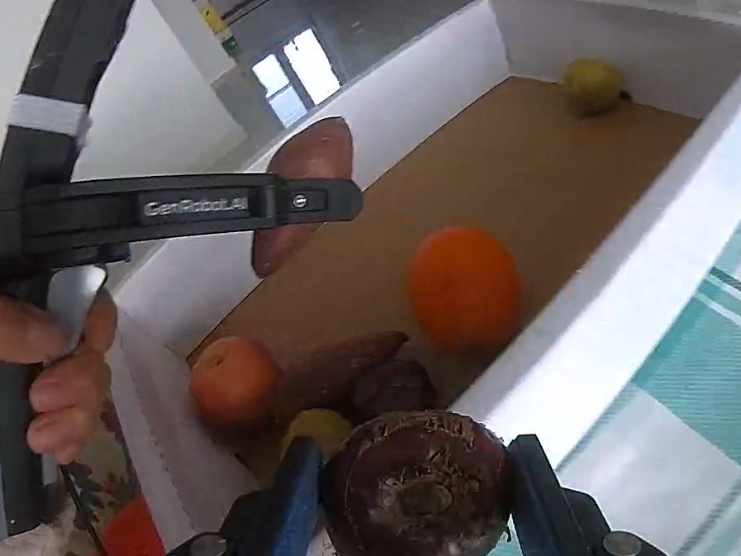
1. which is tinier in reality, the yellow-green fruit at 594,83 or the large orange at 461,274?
yellow-green fruit
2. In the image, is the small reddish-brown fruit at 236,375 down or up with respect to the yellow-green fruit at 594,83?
down
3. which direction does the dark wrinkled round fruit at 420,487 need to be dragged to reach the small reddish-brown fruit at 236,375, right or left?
left
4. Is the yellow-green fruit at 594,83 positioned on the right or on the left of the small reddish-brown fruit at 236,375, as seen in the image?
right
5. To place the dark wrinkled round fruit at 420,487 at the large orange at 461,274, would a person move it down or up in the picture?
up
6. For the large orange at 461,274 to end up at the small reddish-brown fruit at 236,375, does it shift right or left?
left
